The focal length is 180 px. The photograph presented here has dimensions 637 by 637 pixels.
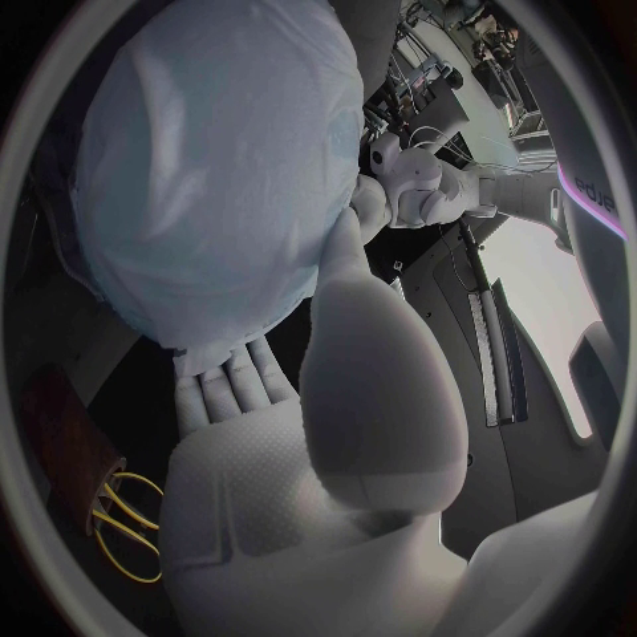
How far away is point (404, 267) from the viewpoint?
8.248 ft

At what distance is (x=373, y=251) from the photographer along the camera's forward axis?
2.54m

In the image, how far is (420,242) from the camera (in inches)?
89.14
